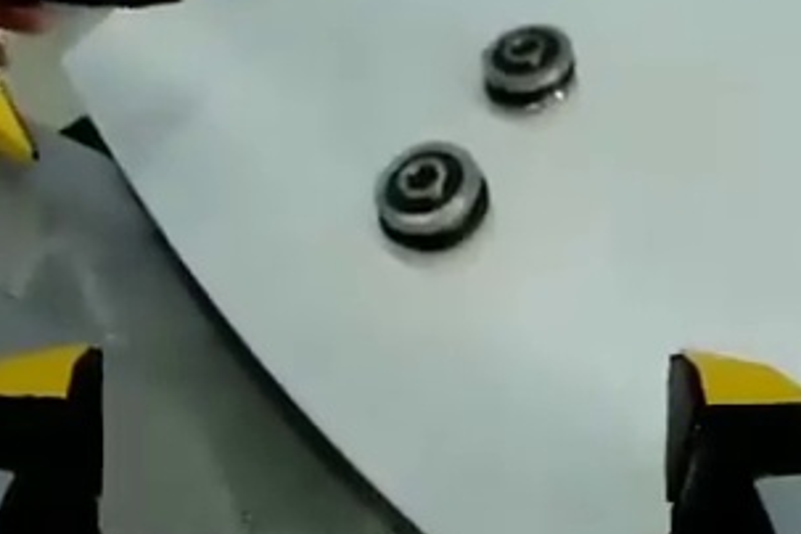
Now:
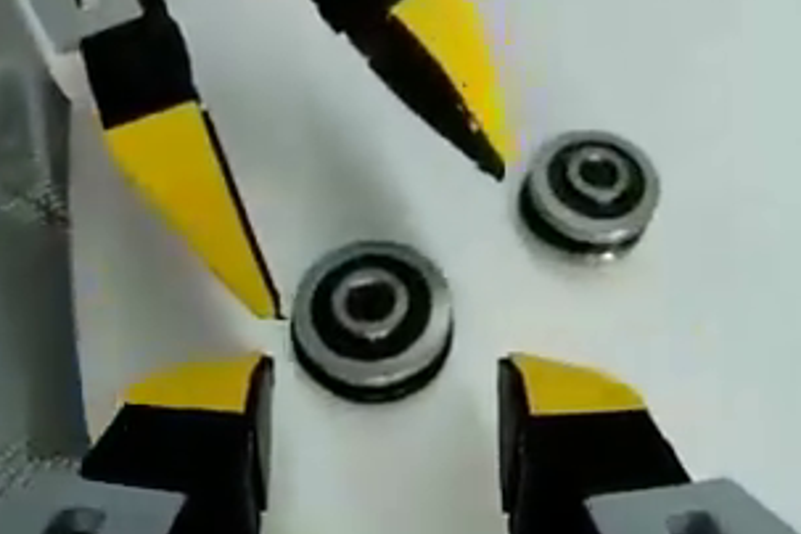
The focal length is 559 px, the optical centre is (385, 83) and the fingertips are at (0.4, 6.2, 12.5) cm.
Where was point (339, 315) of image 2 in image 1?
[407, 193]
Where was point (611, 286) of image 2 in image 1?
[569, 111]
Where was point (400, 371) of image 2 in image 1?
[459, 203]
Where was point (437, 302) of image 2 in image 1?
[463, 162]
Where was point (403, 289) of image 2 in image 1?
[440, 163]
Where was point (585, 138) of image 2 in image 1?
[507, 35]
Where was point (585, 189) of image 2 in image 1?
[519, 59]
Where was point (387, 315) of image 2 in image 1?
[435, 182]
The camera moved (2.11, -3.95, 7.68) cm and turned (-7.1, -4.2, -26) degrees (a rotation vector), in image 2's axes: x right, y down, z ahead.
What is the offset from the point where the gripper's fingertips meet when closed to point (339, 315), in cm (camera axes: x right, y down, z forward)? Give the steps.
Match in image 1: (407, 193)
Lens distortion: too large to triangulate
Estimated depth ≈ 13.1 cm
Right of the camera ≈ -1.1 cm
Down from the camera ≈ 5.8 cm
From the fingertips = (right, down, depth) - fingertips = (-1.1, 5.8, 13.1) - (0.4, 6.2, 12.5) = (-1.5, -0.4, 0.6) cm
Is that point where the fingertips would close? maybe
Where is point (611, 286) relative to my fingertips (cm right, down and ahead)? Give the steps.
Match in image 1: (569, 111)
Lens distortion: too large to triangulate
Estimated depth ≈ 15.1 cm
Right of the camera ≈ 6.8 cm
Down from the camera ≈ 6.1 cm
From the fingertips = (right, down, depth) - fingertips = (6.8, 6.1, 15.1) - (0.4, 6.2, 12.5) = (6.4, -0.1, 2.6) cm
Is that point where the fingertips would close? no
